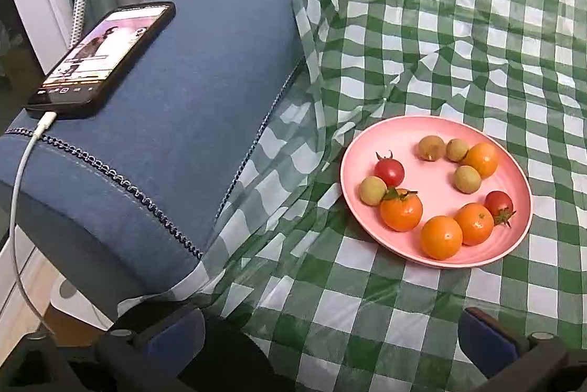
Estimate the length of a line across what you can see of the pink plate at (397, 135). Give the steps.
Real size ≈ 19.6 cm
Edges: (342, 160), (530, 222)
Size in the image = √((530 - 342)² + (222 - 160)²) = 198 px
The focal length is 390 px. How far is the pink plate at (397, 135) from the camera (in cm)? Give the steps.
Distance from the camera = focal length × real size / size in the image = 390 × 19.6 / 198 = 38.6 cm
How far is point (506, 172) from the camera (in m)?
0.397
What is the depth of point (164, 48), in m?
0.283
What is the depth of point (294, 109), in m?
0.435
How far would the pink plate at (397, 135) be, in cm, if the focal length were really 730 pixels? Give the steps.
Distance from the camera = focal length × real size / size in the image = 730 × 19.6 / 198 = 72.3 cm
